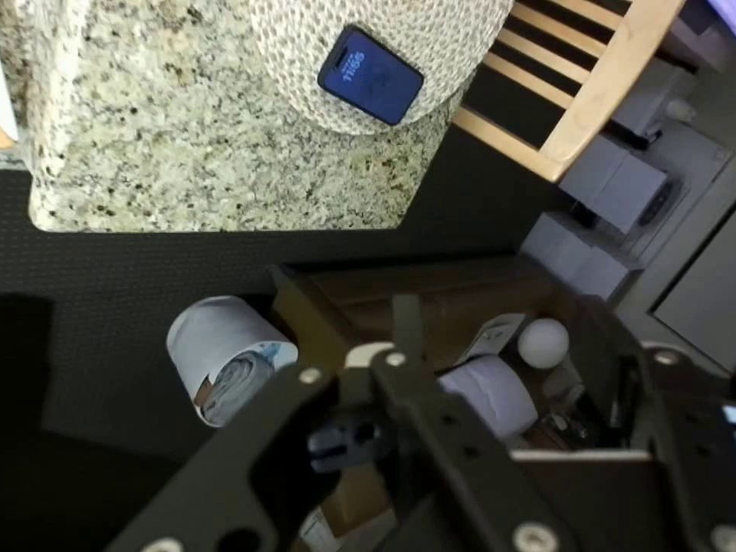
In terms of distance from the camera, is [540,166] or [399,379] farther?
[540,166]

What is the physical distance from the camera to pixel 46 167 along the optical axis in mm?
499

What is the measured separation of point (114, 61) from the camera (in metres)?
0.474

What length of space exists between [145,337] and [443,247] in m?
1.428

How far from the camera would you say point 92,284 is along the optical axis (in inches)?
70.42

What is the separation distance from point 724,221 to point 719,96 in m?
0.730

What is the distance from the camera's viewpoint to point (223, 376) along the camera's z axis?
2.172 m

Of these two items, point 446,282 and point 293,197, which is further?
point 446,282

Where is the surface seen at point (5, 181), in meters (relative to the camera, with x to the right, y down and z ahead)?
(-0.892, -0.234, 1.446)

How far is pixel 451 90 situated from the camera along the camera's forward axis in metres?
0.743

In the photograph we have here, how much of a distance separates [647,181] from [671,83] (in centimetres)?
51.2

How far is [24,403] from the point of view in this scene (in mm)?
1908

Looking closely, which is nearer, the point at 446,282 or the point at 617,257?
the point at 446,282

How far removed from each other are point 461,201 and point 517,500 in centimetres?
262.3

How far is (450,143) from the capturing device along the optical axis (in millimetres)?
2316

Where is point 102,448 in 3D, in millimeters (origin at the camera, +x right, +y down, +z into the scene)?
(-1038, 676, 2270)

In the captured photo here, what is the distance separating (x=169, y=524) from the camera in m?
0.081
